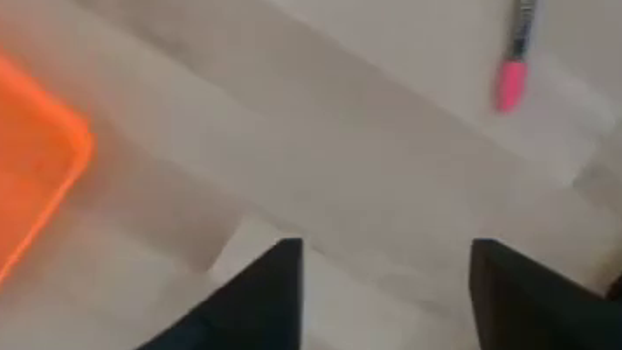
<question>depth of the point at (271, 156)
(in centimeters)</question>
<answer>29.0 cm</answer>
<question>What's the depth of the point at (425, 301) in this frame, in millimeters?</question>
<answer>307 mm</answer>
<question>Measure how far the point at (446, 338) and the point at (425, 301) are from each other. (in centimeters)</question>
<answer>2.6 cm</answer>
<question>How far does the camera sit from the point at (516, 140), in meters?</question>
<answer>0.281 m</answer>
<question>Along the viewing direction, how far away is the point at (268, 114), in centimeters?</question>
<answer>28.5 cm</answer>
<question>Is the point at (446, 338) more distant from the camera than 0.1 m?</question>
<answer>yes</answer>
